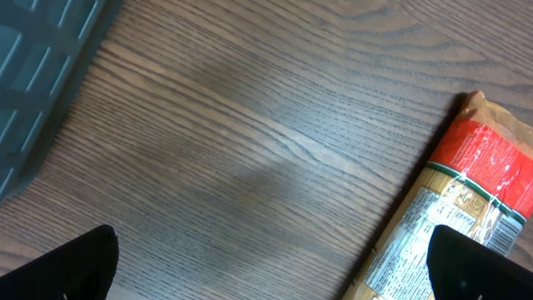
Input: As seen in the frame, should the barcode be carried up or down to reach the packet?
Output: up
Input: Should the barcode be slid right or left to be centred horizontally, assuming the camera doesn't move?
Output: left
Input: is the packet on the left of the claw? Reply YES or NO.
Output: NO
